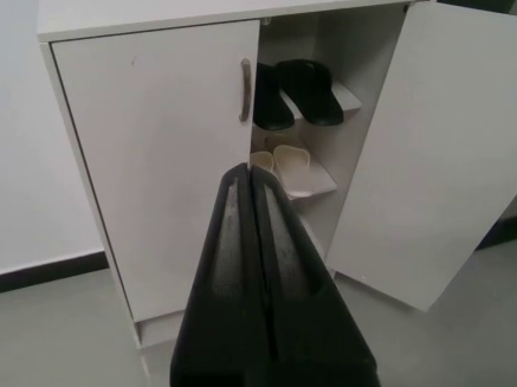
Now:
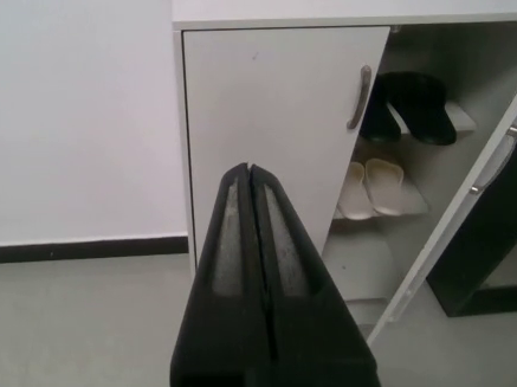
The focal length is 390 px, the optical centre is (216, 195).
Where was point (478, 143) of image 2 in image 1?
[366, 119]
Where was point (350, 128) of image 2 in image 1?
[243, 120]
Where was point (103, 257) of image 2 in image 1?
[27, 286]
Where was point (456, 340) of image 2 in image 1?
[380, 301]
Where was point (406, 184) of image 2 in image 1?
[313, 165]
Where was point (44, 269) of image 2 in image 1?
out of view
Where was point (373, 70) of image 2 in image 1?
[252, 62]
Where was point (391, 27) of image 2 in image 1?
[260, 20]
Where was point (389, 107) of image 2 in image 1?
[282, 94]
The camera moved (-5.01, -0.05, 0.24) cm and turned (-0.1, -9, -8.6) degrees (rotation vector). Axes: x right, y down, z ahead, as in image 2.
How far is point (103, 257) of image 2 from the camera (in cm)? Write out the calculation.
In image 1: (27, 286)
Lens distortion: small
Corrected for the turn = (27, 286) rotated by (0.1, 9, 8.6) degrees = (87, 257)
Shift in x = 87 − 103 = -16 px
Pixels from centre = 87 − 216 = -129 px
Depth = (focal length × move right − pixels from centre × move ahead) ÷ shift = (390 × (-5.01) − (-129) × 0.24) ÷ (-16) = (-1953.9 − (-30.96)) ÷ (-16) = -1922.94 ÷ (-16) = 120.2 cm
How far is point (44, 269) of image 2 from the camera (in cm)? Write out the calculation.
In image 1: out of view, so can't triangulate
Depth by eye ≈ 117.3 cm
